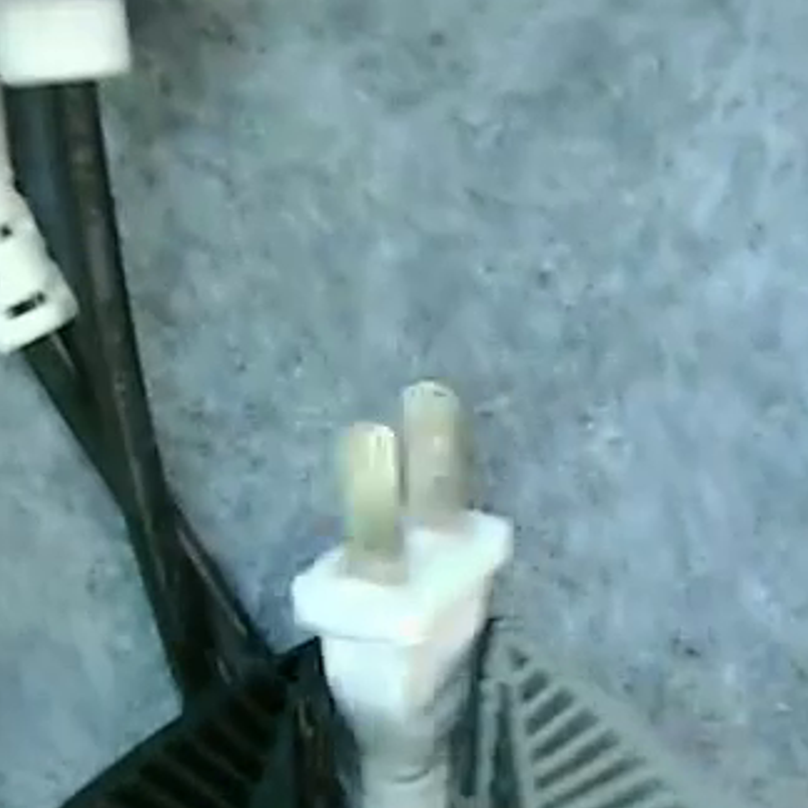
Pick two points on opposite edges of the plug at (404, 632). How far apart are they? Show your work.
Physical size ≈ 1.8 cm
Endpoints: (295, 606), (472, 649)
Apparent size = sqrt((472 - 295)^2 + (649 - 606)^2) = 182 px
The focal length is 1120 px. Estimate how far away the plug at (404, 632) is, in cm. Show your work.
Distance from the camera = focal length * physical size / apparent size = 1120 * 1.8 / 182 = 11.1 cm
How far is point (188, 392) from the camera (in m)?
0.117
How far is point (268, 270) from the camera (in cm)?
11.2
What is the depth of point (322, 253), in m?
0.111
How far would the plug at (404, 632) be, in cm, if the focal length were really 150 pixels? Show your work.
Distance from the camera = focal length * physical size / apparent size = 150 * 1.8 / 182 = 1.5 cm
